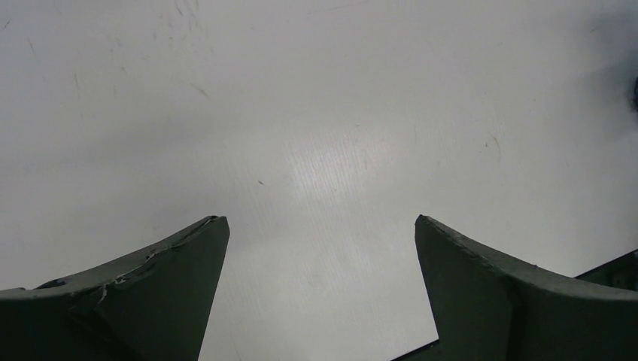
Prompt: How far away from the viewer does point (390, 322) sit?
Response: around 43.1 cm

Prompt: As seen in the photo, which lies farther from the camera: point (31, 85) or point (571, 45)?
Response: point (571, 45)

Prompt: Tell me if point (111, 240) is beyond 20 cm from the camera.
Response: yes

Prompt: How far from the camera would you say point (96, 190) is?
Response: around 34.3 cm

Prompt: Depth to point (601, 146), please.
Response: around 48.2 cm

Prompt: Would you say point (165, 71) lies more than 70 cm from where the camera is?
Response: no

